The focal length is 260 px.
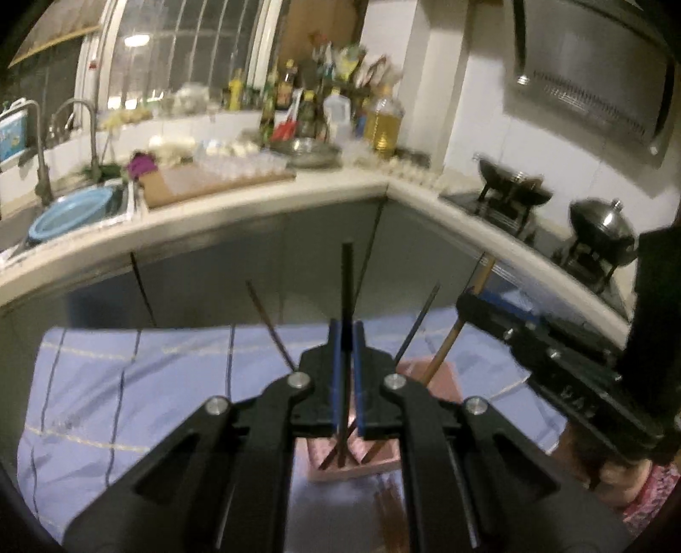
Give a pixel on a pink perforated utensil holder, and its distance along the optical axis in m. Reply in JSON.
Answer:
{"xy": [443, 377], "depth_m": 0.256}

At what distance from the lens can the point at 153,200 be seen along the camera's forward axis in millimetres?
424

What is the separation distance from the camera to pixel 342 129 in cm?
90.7

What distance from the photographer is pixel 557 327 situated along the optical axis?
124 mm

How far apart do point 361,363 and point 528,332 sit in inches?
3.15

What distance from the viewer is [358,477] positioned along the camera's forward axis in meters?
0.23

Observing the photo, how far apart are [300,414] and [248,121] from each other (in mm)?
1071

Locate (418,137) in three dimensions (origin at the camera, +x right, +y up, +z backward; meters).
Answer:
(0.344, 0.619, -1.091)

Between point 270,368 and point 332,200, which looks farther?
point 332,200

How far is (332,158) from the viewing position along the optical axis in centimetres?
82.6

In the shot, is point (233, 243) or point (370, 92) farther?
point (370, 92)

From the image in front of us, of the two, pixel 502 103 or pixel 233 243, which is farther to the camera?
pixel 502 103

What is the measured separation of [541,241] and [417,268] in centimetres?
43.4

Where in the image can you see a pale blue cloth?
[127,383]

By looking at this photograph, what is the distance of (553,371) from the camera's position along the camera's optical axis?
75 mm

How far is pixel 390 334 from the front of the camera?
1.419 feet

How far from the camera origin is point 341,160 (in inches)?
34.47

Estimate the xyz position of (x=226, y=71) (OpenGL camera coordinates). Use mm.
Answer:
(-539, 900, -847)

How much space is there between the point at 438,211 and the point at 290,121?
66.3 cm
